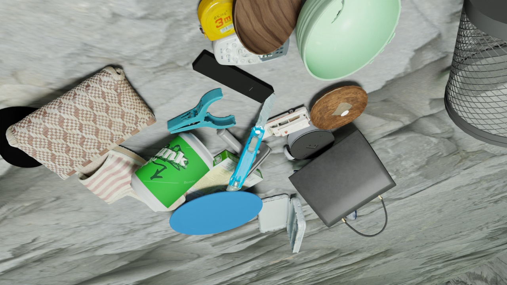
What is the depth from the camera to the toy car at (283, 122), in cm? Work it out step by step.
Opposite edges: (263, 136), (310, 117)
Real size across the line of sight ≈ 9.7 cm
Size in pixels = √((310 − 263)² + (136 − 117)²) = 51 px
Focal length ≈ 360 px
Distance from the camera = focal length × real size ÷ size in pixels = 360 × 9.7 ÷ 51 = 68.5 cm
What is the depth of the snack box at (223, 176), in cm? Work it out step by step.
Opposite edges: (186, 192), (262, 177)
Real size across the line of sight ≈ 17.5 cm
Size in pixels = √((262 − 186)² + (192 − 177)²) = 77 px
Distance from the camera = focal length × real size ÷ size in pixels = 360 × 17.5 ÷ 77 = 81.8 cm
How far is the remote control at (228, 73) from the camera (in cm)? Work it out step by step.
Opposite edges: (196, 58), (268, 97)
Real size across the line of sight ≈ 13.4 cm
Size in pixels = √((268 − 196)² + (97 − 58)²) = 82 px
Distance from the camera = focal length × real size ÷ size in pixels = 360 × 13.4 ÷ 82 = 58.8 cm
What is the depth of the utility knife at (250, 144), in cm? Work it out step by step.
Opposite edges: (274, 95), (232, 191)
Real size across the line of sight ≈ 19.9 cm
Size in pixels = √((274 − 232)² + (191 − 95)²) = 105 px
Distance from the camera = focal length × real size ÷ size in pixels = 360 × 19.9 ÷ 105 = 68.2 cm
